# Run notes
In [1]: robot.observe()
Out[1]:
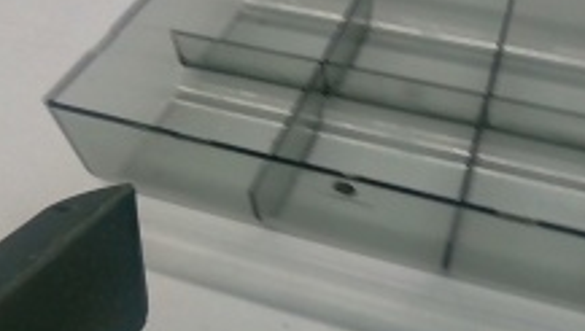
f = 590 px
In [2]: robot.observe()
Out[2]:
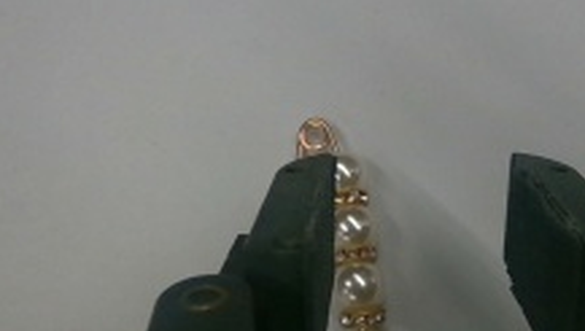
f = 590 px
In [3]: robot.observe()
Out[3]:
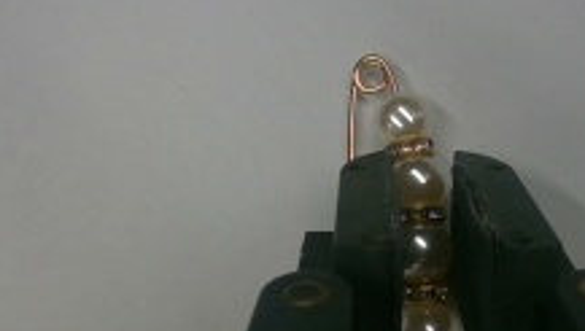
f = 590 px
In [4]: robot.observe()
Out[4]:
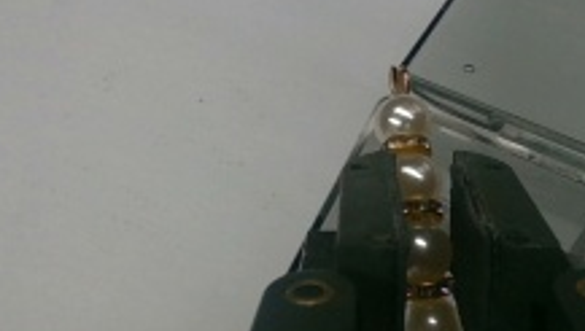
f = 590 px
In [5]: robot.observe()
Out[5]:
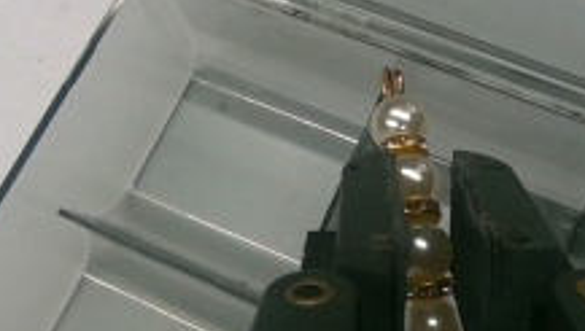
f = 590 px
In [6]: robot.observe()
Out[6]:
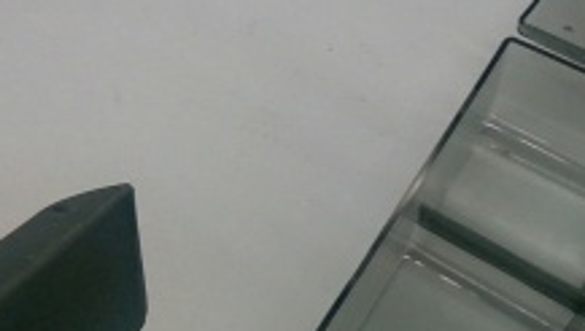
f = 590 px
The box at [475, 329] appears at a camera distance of 7.4 inches.
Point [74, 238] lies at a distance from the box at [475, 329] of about 5.9 inches.
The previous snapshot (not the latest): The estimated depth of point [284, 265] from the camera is 6.2 inches.
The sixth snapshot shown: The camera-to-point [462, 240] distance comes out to 8.0 inches.
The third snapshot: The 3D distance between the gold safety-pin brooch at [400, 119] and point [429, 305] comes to 1.4 inches.
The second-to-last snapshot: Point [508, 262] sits 2.8 inches from the camera.
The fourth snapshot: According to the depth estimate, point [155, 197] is 8.0 inches from the camera.
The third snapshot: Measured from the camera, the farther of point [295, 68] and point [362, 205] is point [295, 68].
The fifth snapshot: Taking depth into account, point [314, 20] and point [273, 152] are 1.9 inches apart.
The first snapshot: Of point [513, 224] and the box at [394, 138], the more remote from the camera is the box at [394, 138].
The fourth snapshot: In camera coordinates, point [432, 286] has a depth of 3.5 inches.
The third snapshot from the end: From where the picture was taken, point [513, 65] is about 7.4 inches away.
